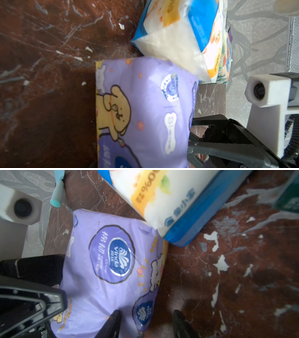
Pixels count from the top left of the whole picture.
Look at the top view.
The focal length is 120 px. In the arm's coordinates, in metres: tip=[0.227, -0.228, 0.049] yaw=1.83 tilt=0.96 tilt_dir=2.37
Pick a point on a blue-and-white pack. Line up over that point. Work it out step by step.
Blue-and-white pack: pixel (176, 33)
Going straight down, the gripper lands at: (121, 152)
Offset right in the image ≈ 0.017 m
Offset up in the image ≈ 0.102 m
Image right, in the arm's axes = (cos(yaw), sin(yaw)) = (cos(1.83), sin(1.83)) = (-0.256, 0.967)
Image up, in the arm's axes = (-sin(yaw), cos(yaw)) = (-0.967, -0.256)
Move = offset right · image right + offset up · image up = 0.017 · (-0.256, 0.967) + 0.102 · (-0.967, -0.256) = (-0.103, -0.010) m
New position = tip + move = (0.227, -0.228) + (-0.103, -0.010) = (0.124, -0.238) m
Distance to move = √((-0.103)² + (-0.010)²) = 0.103 m
Lined up before the move (within 0.02 m)? 0.103 ≥ 0.02, so no
